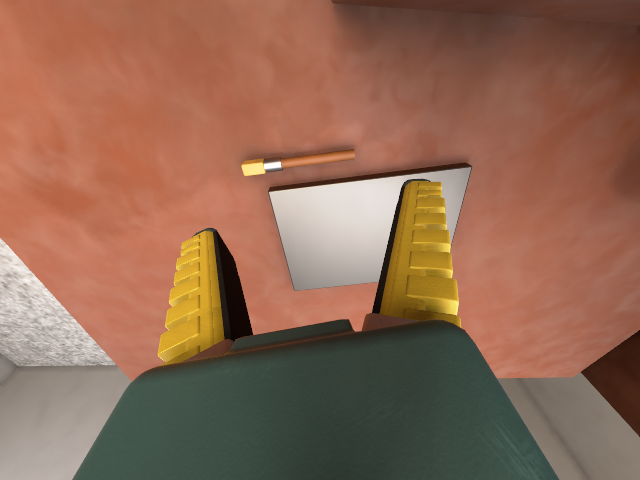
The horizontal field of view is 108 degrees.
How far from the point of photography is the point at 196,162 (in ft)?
0.804

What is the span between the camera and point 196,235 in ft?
0.436

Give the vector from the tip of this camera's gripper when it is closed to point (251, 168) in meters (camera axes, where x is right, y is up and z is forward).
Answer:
(-0.063, 0.063, 0.094)

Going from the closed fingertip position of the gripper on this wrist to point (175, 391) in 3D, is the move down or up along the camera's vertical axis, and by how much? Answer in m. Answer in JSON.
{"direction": "down", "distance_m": 0.040}

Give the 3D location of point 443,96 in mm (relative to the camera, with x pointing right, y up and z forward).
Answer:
(116, 135, 218)

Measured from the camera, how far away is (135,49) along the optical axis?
19.1 centimetres

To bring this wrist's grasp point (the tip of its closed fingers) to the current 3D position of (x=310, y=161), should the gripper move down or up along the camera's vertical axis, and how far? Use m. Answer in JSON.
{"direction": "up", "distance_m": 0.071}

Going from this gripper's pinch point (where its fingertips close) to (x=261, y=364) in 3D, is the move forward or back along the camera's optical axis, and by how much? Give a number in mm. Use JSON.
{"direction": "back", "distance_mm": 92}

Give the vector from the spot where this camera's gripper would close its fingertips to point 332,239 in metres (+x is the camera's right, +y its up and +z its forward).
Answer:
(0.021, -0.008, 0.151)

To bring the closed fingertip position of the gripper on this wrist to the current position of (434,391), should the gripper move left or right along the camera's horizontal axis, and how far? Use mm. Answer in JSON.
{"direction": "right", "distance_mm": 24}

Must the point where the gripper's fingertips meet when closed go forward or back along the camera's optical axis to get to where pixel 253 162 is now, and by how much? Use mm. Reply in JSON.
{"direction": "forward", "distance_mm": 94}

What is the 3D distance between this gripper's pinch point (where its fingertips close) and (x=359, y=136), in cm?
14.3

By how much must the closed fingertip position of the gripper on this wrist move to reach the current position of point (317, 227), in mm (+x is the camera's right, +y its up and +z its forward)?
(3, 6, 140)

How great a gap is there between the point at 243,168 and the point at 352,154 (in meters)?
0.111

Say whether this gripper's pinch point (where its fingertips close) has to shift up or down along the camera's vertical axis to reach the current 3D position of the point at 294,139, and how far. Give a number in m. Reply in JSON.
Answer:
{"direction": "up", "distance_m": 0.093}

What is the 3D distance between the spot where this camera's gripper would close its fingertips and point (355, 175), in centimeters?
14.2

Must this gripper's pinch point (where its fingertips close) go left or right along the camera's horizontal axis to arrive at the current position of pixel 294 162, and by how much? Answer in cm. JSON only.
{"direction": "left", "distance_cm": 2.0}

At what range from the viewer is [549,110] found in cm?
22.8
